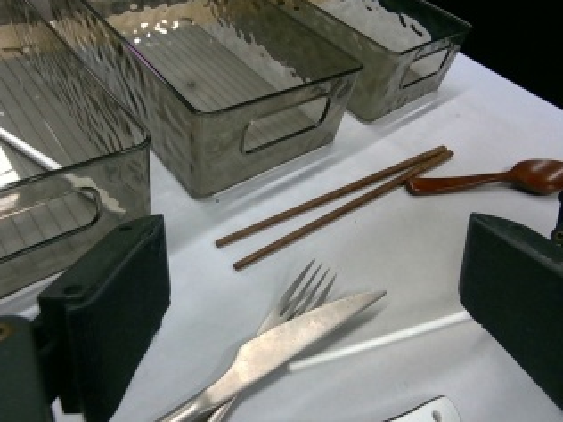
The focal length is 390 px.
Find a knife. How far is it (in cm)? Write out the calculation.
Pixel: (264, 353)
Edge pixels: (257, 337), (277, 366)
Apparent size = sqrt((277 - 257)**2 + (366 - 337)**2) = 35 px
Real size ~ 1.9 cm
Distance from the camera = focal length * real size / apparent size = 390 * 1.9 / 35 = 21.2 cm
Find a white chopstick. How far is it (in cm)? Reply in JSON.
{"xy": [312, 364], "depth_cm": 21.7}
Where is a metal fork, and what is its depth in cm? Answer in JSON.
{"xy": [294, 305], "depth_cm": 23.6}
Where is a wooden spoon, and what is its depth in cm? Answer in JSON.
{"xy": [540, 177], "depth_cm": 35.4}
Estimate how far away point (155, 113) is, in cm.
26.8
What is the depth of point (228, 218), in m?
0.275
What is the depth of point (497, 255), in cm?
8.2
